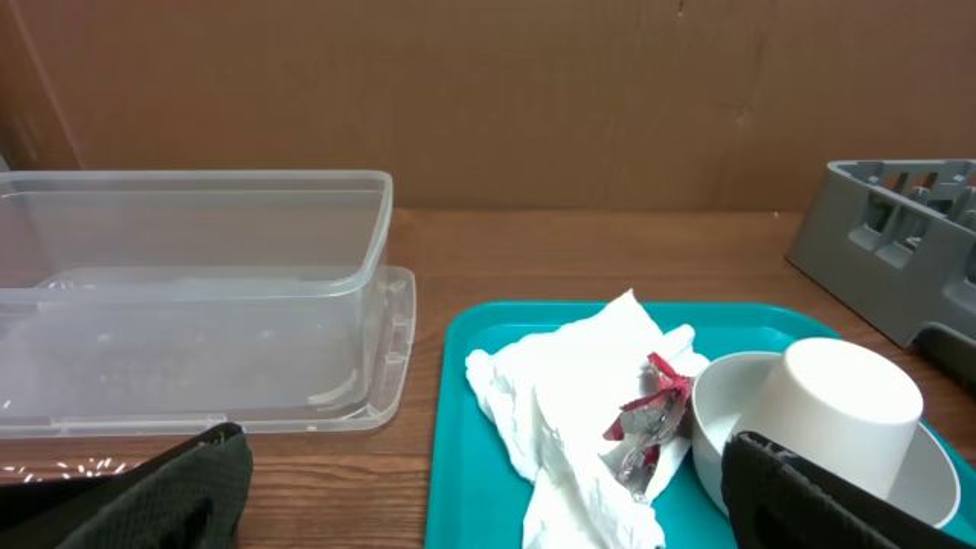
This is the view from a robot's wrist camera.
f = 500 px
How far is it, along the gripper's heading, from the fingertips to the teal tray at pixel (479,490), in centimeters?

12.0 cm

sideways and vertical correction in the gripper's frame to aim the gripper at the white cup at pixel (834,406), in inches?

6.0 in to the right, 2.9 in down

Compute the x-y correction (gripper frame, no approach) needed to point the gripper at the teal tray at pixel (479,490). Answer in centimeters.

0.6 cm to the left, 15.1 cm down

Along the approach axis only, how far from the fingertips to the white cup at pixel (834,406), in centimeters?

9.8 cm

